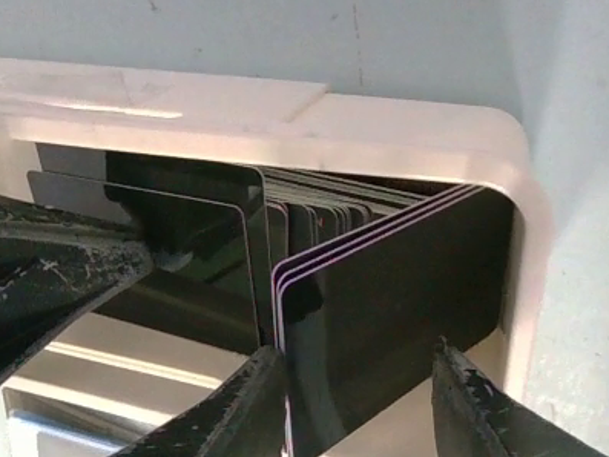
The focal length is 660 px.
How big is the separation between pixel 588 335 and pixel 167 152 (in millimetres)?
140

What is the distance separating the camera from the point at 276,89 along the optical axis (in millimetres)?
194

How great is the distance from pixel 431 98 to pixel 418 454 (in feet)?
0.331

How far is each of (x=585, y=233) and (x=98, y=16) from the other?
166mm

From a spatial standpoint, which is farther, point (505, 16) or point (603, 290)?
point (603, 290)

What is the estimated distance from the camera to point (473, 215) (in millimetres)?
171

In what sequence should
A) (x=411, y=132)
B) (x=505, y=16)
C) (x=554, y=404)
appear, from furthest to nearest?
(x=554, y=404) → (x=505, y=16) → (x=411, y=132)

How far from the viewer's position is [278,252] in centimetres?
19.5

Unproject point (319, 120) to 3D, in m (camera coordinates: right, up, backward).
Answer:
(0.004, 0.025, -0.160)

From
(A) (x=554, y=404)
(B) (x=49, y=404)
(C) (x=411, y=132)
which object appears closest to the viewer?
(C) (x=411, y=132)

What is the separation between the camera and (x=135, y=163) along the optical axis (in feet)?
0.657

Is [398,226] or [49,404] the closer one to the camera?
[398,226]

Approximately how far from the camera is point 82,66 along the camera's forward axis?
0.228 meters

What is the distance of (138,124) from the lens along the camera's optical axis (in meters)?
0.157

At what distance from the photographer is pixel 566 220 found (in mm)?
189

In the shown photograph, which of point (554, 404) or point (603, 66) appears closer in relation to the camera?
point (603, 66)

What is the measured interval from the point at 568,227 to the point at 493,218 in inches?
1.18

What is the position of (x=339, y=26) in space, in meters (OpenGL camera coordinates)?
(0.011, 0.057, -0.192)

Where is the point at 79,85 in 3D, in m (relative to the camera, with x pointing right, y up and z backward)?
(-0.064, 0.041, -0.200)

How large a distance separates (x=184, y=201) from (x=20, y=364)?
2.57 inches

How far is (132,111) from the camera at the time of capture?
0.170 metres

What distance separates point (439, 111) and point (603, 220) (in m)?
0.059

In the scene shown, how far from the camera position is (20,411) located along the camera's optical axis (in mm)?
319
